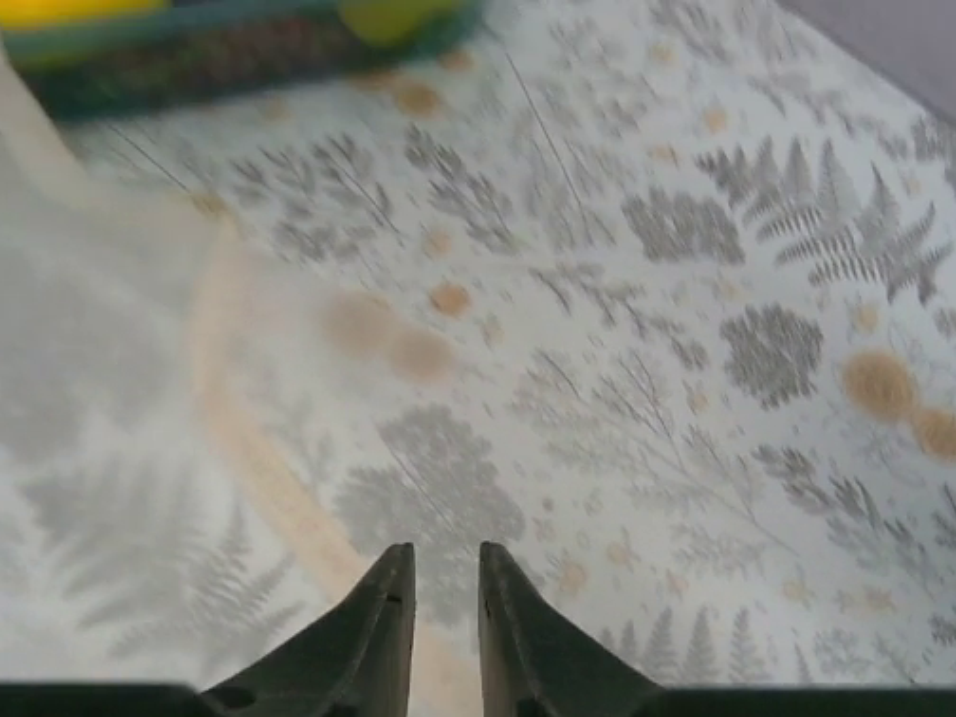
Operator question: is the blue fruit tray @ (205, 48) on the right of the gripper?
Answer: nope
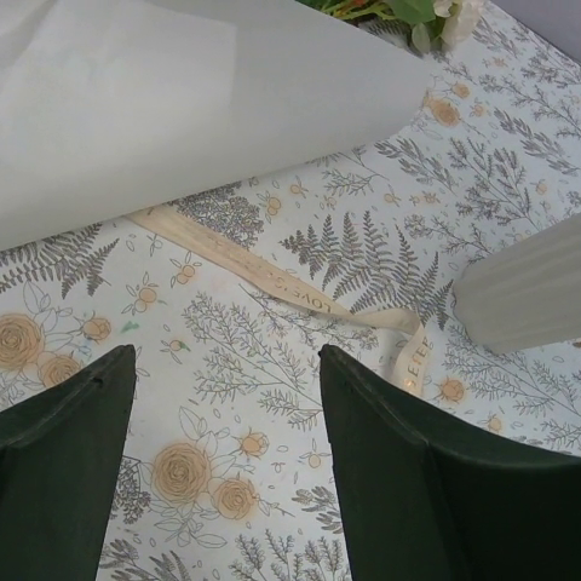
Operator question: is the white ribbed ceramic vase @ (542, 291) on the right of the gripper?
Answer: yep
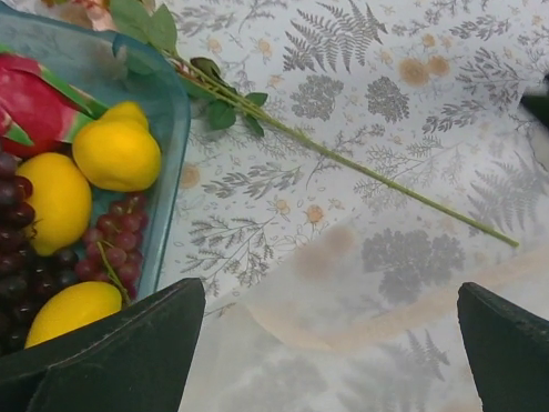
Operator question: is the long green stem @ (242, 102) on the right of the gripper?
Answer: nope
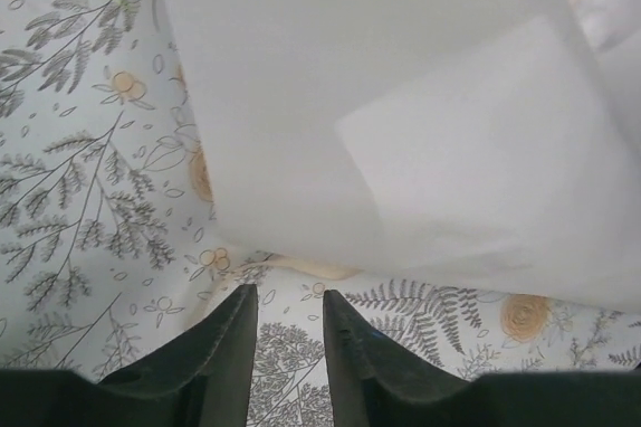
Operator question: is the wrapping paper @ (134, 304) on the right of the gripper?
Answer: nope
